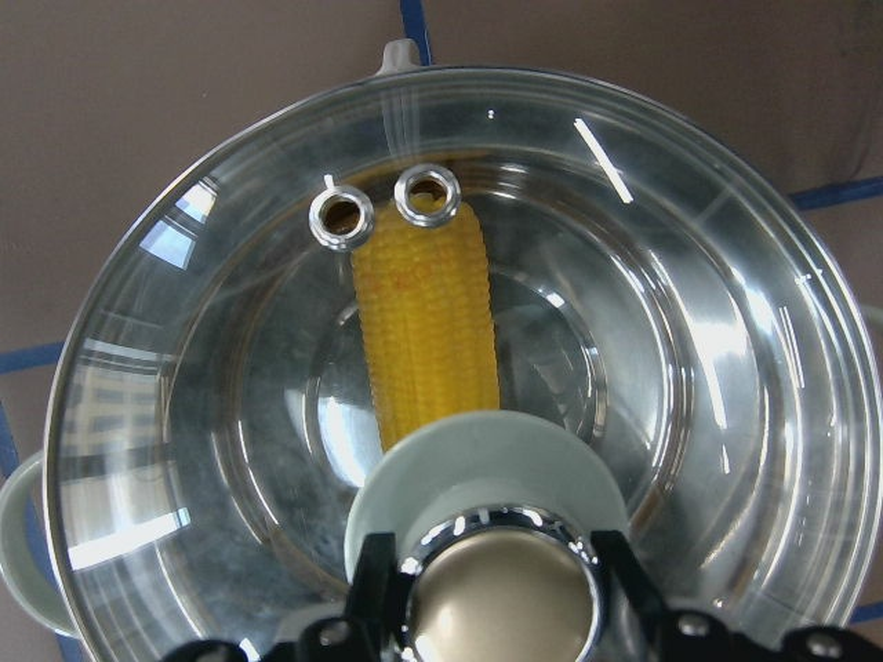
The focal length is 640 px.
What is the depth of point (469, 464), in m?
0.15
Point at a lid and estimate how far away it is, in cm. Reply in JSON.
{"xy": [679, 324], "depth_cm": 25.2}
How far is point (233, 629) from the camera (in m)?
0.22
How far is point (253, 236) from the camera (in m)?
0.19
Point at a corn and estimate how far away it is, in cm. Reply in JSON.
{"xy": [421, 279], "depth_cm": 22.9}
